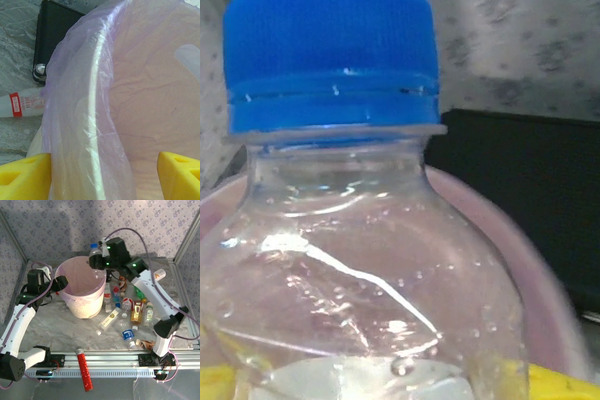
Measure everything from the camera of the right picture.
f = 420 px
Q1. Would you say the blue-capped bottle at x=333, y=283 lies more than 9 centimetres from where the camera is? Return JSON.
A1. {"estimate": false}

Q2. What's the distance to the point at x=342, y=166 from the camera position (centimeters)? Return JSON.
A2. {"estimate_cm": 7.5}

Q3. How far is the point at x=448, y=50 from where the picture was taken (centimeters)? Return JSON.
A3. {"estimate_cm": 55.5}

